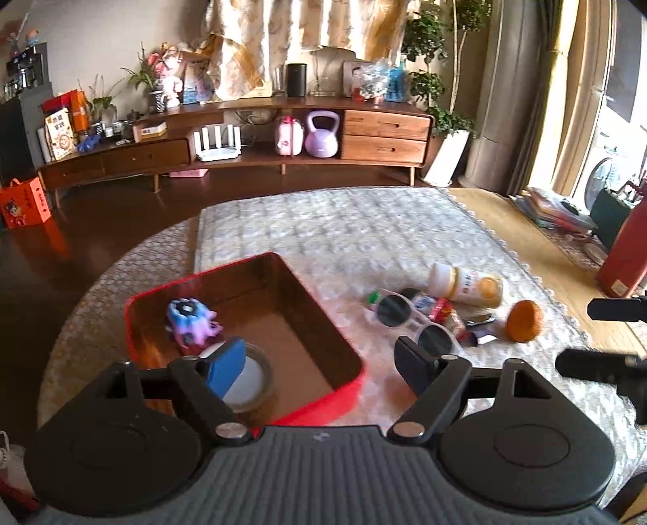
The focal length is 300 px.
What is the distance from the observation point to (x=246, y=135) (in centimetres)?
174.8

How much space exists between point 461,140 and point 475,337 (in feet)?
5.612

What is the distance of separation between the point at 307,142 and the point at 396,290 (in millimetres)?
1405

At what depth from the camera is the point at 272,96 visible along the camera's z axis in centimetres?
158.0

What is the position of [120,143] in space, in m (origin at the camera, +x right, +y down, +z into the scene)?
(-1.156, -0.729, 1.359)

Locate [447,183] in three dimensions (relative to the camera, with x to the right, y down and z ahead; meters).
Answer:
(0.847, -0.574, 1.849)

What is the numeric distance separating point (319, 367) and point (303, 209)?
30.6 cm

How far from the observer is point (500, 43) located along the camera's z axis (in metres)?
1.162

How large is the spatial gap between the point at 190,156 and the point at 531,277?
1646mm

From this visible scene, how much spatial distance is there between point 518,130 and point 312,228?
1743 millimetres

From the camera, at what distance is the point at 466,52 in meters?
1.347

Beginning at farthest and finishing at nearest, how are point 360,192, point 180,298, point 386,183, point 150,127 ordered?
point 386,183 > point 150,127 > point 360,192 > point 180,298

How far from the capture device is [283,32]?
1263 millimetres

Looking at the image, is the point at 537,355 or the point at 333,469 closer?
the point at 333,469

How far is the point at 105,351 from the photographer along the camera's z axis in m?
0.289

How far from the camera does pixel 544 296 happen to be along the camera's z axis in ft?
1.288

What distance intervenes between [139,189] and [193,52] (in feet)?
2.999

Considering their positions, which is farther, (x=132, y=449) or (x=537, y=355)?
(x=537, y=355)

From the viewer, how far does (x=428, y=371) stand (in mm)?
108

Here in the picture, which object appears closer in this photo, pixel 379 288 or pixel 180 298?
pixel 180 298

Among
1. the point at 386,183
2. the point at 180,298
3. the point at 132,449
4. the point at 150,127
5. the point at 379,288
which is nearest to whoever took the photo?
the point at 132,449

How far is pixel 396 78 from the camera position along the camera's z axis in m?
1.584

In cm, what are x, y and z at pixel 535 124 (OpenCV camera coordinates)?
(126.2, -84.6, 128.8)
